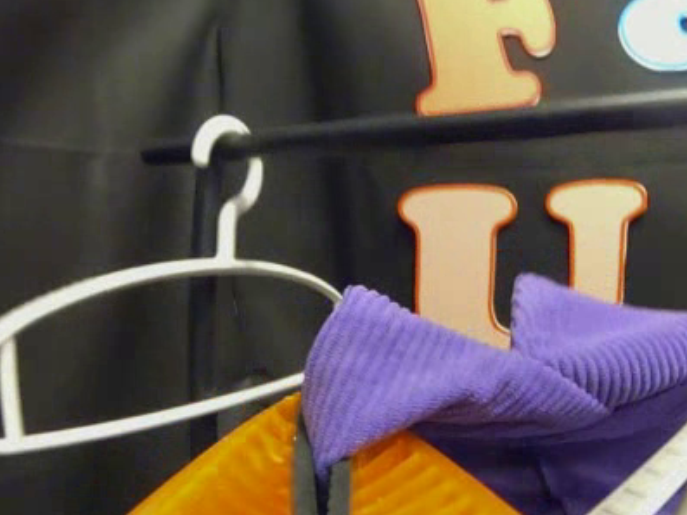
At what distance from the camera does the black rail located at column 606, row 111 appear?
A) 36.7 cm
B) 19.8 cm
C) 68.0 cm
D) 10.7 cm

B

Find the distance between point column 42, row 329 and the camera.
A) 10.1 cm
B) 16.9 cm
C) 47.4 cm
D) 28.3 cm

C

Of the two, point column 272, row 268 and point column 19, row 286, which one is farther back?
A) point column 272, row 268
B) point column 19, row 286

B

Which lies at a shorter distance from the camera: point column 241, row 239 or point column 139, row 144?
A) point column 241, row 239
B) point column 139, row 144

B

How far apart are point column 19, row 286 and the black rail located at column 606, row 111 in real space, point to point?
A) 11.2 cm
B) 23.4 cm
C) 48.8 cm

C

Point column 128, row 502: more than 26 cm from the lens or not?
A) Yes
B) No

A

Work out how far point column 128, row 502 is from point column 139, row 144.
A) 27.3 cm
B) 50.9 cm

B

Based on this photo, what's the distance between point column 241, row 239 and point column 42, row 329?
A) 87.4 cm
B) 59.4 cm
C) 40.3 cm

C

